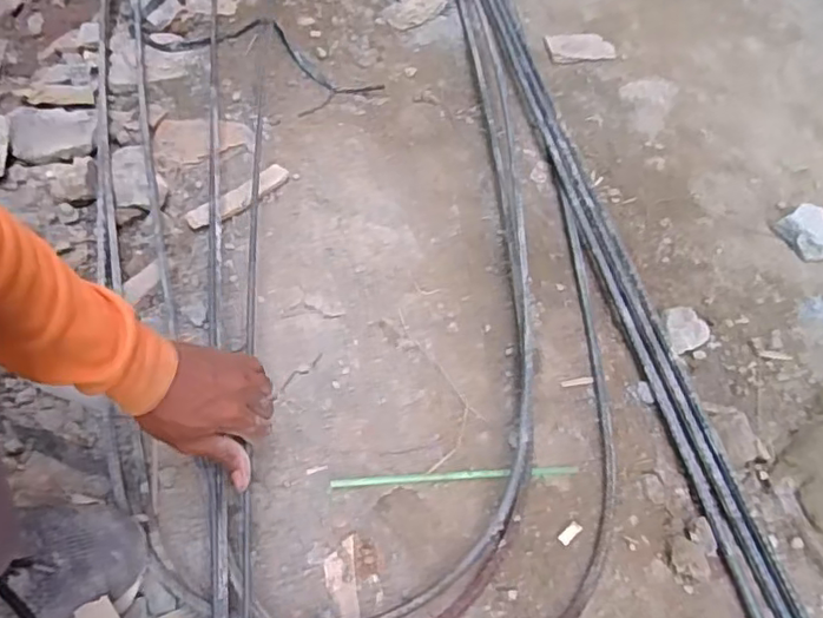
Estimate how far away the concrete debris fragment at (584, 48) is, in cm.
106.6
